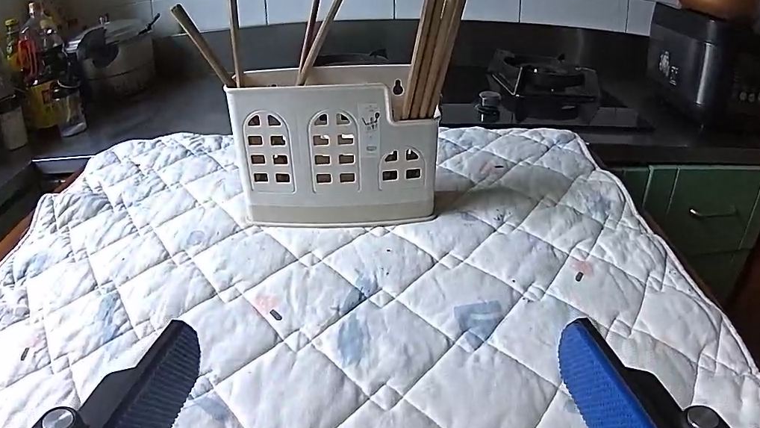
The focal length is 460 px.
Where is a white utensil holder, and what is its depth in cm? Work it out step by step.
Location: (321, 152)
Opposite edges: (237, 151), (437, 141)
Apparent size = sqrt((437 - 237)**2 + (151 - 141)**2) = 200 px
Physical size ~ 18.7 cm
Depth = focal length * physical size / apparent size = 460 * 18.7 / 200 = 43.0 cm
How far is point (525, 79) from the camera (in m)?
0.880
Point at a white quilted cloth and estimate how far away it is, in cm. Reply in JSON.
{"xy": [383, 412], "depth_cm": 26.4}
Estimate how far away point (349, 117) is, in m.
0.400
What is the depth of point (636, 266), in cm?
37.5
